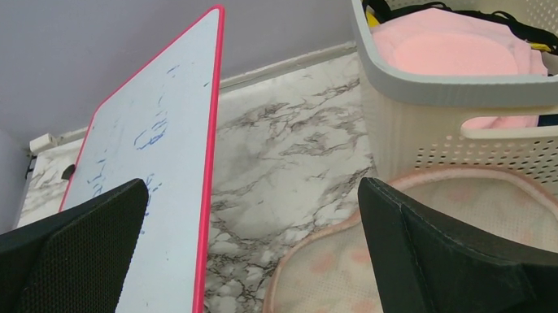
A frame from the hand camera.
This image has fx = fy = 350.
Lateral shift needed to align the end effector with the pink garment @ (442, 43) (centimetres)? Right: 19.3 cm
What's the remaining forward stroke to the pink garment @ (442, 43) (centimetres)? 23.6 cm
